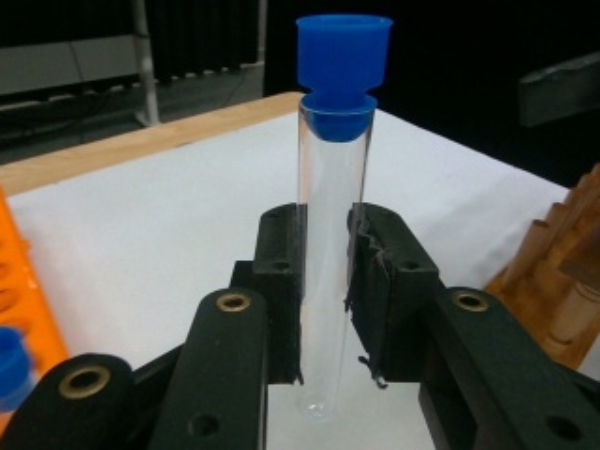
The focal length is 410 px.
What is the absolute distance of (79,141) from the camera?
5.380ft

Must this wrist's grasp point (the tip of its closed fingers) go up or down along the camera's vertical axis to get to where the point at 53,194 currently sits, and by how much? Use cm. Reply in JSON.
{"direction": "up", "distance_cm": 3.4}

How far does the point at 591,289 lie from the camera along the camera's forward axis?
20.2cm

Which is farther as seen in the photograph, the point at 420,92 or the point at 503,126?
the point at 420,92

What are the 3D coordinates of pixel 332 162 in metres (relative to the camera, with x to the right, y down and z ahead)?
(0.005, -0.010, 0.068)

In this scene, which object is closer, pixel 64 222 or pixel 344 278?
pixel 344 278

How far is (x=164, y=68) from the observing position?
217.0 centimetres

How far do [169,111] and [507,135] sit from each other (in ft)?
5.15

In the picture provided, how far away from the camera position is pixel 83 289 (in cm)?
26.2

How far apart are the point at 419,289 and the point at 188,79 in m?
2.51

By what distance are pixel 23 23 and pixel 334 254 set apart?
6.480 feet

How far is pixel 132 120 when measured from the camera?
183.0 cm

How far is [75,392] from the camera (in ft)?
0.18

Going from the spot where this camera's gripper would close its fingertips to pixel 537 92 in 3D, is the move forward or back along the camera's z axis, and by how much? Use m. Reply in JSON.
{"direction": "forward", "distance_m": 0.092}

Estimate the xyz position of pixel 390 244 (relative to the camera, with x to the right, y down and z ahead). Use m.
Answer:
(0.018, 0.004, 0.080)

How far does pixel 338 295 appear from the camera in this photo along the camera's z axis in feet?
0.28

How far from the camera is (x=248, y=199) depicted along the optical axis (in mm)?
363

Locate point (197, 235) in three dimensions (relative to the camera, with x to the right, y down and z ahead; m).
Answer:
(-0.080, 0.008, 0.317)

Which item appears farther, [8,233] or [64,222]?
[64,222]

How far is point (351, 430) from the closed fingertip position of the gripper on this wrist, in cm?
13.8

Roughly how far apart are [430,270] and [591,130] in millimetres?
921

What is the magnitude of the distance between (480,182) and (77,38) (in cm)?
187.3

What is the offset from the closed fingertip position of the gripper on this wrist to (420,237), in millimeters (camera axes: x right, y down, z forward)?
(95, 3, 232)

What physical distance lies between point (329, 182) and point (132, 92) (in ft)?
7.51

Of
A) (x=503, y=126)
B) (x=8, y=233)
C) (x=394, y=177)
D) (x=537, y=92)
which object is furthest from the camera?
(x=503, y=126)

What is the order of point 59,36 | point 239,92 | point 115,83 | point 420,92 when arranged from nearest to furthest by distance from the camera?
point 420,92, point 59,36, point 115,83, point 239,92

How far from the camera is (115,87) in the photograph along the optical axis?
6.683ft
